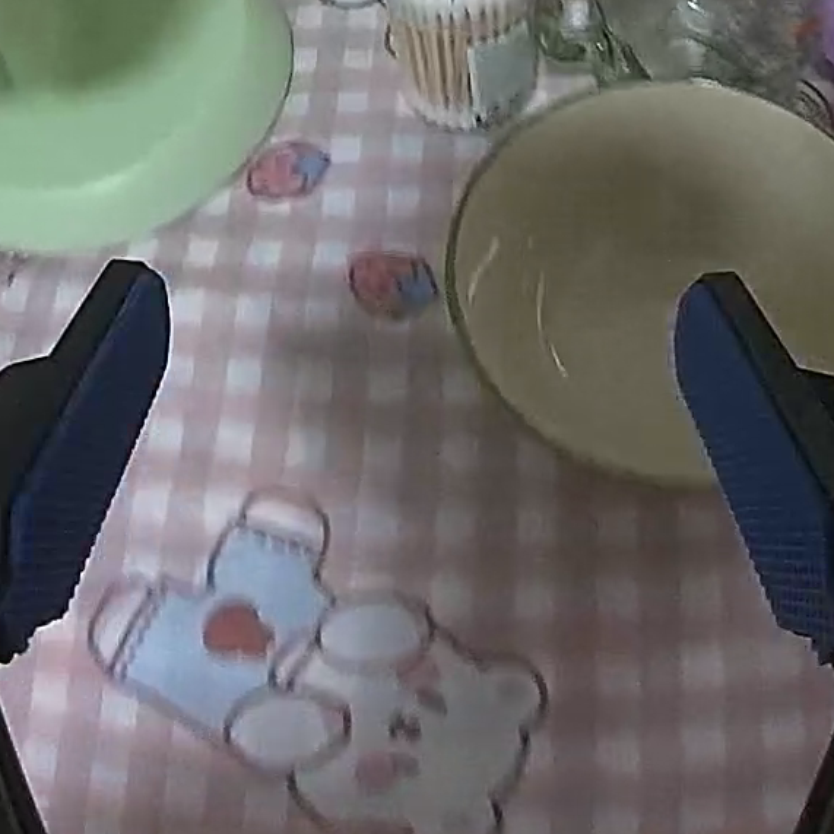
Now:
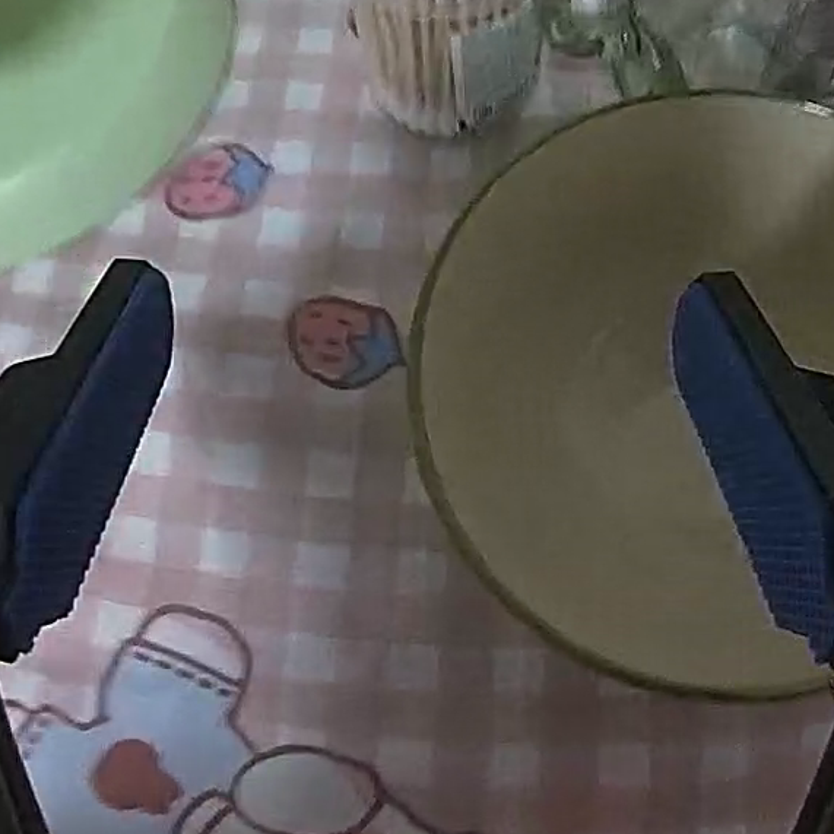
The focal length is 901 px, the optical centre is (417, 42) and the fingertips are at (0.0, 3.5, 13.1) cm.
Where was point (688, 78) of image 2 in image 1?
[651, 77]
